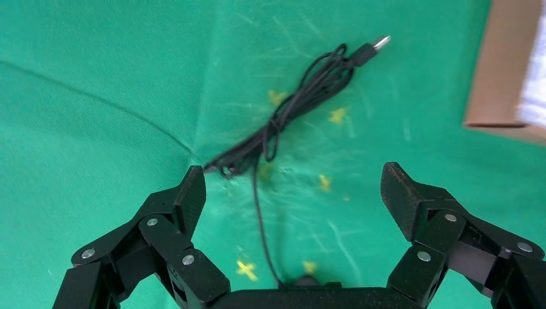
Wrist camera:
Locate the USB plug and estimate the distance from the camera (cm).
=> (376, 44), 24.2 cm
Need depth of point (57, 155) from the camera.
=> 20.0 cm
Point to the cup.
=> The camera can't see the cup from here.
